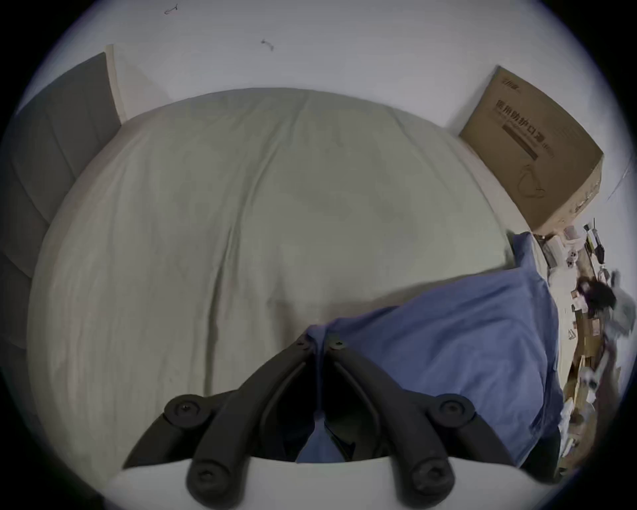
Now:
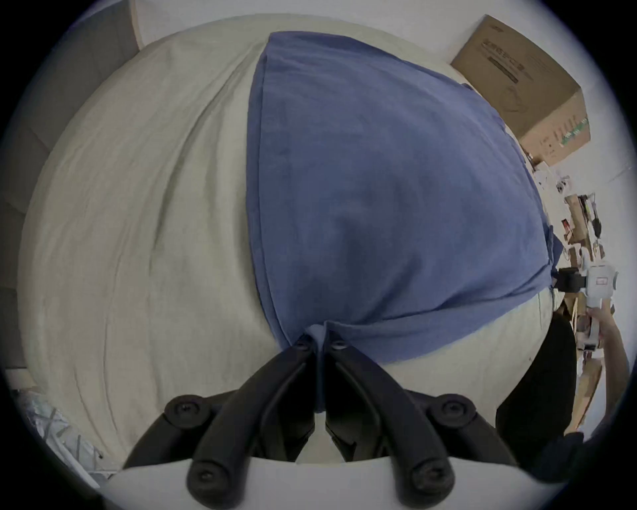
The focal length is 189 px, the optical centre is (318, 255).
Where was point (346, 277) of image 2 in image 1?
out of view
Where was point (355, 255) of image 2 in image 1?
out of view
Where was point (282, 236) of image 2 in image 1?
out of view
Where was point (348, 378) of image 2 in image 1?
on the gripper
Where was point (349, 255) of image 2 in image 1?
out of view
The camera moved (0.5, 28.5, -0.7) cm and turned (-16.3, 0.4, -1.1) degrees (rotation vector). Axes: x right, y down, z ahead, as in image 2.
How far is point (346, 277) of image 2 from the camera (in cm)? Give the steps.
Match in image 1: out of view, so can't triangulate
Depth: about 12.3 cm
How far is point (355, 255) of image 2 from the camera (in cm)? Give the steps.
Match in image 1: out of view, so can't triangulate
Depth: about 12.5 cm
